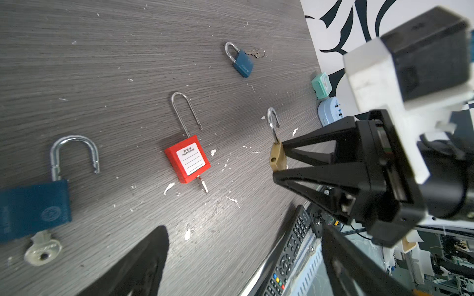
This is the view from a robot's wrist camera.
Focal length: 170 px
Q: If a wipe transition reveals the image starting from the left edge, is the gripper revealed before or after the shackle at pixel column 66, row 139?
A: before
B: after
A: B
Q: To tow the shackle at pixel column 66, row 139 further from the centre of the photo, which side of it should the rope be tied to, left or right?
A: right
B: left
A: B
